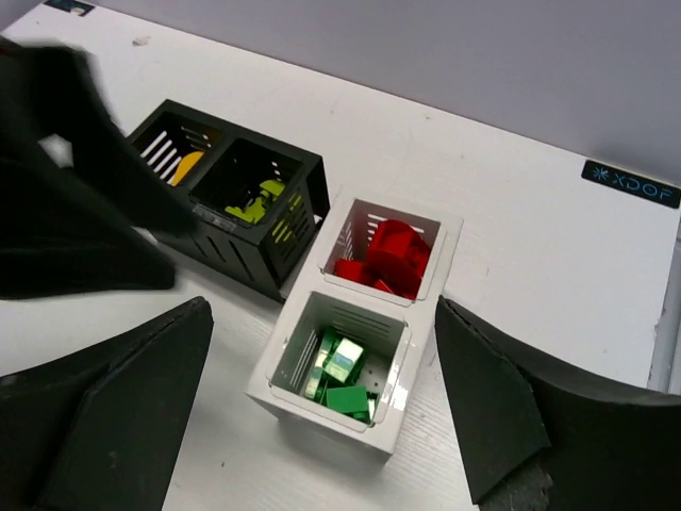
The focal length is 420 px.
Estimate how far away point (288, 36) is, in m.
0.607
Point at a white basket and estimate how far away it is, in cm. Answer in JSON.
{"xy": [388, 324], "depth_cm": 31.2}
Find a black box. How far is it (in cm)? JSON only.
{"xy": [259, 254], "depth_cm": 35.3}
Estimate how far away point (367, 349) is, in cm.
39.1
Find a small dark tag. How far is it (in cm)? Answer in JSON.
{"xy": [613, 178], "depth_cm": 50.5}
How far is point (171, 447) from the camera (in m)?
0.116
